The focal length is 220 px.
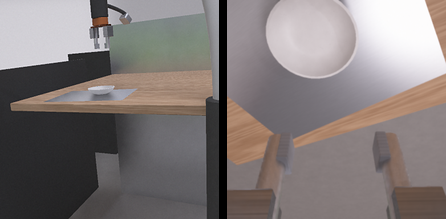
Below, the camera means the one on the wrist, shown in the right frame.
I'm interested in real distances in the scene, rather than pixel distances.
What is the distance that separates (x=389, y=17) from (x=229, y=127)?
31.7cm

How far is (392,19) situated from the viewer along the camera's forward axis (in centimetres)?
26.3

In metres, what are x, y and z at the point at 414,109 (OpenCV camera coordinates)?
(0.126, 0.000, 0.362)

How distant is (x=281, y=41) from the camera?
27.2cm

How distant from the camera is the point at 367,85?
1.081ft

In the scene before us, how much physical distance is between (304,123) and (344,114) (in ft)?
0.24

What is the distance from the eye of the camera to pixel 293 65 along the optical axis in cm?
28.8

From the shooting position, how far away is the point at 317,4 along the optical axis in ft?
0.81

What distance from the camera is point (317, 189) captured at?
2.38 m

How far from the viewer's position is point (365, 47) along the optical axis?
0.29 meters

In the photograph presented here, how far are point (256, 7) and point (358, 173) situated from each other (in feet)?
6.79

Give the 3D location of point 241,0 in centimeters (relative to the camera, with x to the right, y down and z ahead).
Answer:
(-10.6, -12.2, 25.0)

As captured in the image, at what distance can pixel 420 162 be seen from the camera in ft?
6.66

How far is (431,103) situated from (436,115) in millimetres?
1389

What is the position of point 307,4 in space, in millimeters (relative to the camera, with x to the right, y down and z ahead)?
(-32, -116, 246)

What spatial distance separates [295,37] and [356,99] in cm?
13.1

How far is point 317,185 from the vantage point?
7.652ft
